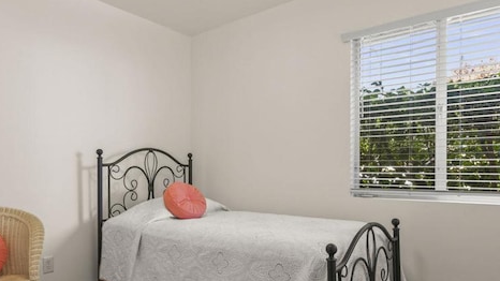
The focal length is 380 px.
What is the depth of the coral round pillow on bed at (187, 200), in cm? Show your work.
Opposite edges: (162, 200), (206, 200)
Physical size: about 33.8 cm
Size in pixels = 206 - 162 = 44 px
Depth = focal length * physical size / size in pixels = 380 * 33.8 / 44 = 291.9 cm
